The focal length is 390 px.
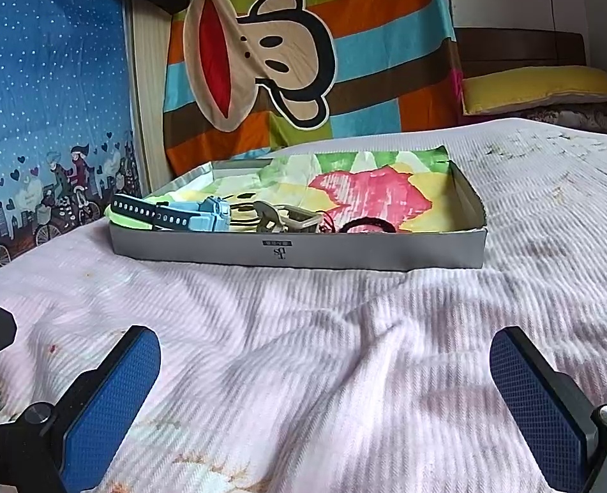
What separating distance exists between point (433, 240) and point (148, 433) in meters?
0.226

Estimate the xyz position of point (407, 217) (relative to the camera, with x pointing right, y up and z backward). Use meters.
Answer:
(0.106, 0.029, -0.391)

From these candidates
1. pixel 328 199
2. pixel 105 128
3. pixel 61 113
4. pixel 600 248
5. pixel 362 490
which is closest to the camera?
pixel 362 490

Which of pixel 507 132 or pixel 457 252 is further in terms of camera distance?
pixel 507 132

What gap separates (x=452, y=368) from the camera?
18.6cm

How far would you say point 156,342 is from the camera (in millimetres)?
113

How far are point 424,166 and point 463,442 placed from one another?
38.7cm

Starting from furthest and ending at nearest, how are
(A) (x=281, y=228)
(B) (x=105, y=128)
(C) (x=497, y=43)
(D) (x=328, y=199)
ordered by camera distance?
(C) (x=497, y=43)
(B) (x=105, y=128)
(D) (x=328, y=199)
(A) (x=281, y=228)

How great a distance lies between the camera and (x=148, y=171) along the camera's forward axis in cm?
146.4

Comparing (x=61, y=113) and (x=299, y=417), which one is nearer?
(x=299, y=417)

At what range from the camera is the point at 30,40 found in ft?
2.519

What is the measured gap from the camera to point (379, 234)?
285mm

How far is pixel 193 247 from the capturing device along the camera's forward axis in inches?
12.96

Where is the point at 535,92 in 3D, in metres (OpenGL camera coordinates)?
(0.772, 0.503, -1.068)

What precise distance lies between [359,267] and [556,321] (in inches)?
6.11

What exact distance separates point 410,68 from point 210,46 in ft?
2.772

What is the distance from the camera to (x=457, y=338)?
20.8 centimetres

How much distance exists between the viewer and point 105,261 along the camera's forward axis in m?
0.334

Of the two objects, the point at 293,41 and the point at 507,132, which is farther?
the point at 293,41

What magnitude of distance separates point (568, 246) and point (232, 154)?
134.4 centimetres

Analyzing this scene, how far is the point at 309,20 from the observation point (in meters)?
1.543

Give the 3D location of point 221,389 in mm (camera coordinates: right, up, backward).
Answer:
(-43, -75, -193)

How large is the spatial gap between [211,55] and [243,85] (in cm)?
21.7
